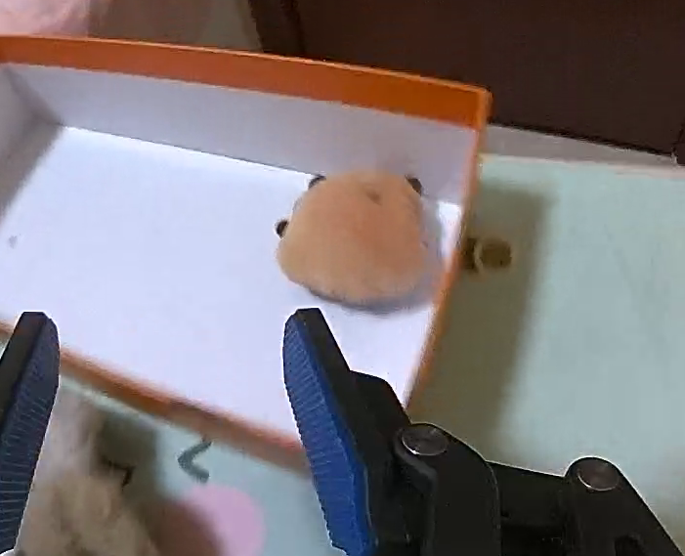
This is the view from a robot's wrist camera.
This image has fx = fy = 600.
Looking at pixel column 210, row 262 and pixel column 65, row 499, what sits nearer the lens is pixel column 65, row 499.
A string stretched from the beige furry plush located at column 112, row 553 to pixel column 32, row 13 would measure 56.8 centimeters.
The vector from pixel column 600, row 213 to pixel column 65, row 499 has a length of 23.1 centimeters.
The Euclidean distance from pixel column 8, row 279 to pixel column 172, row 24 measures 57.2 centimeters.
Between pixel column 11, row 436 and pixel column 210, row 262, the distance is 17.3 centimeters.
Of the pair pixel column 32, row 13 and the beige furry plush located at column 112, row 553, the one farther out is pixel column 32, row 13.
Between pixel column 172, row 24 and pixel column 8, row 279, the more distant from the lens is pixel column 172, row 24.
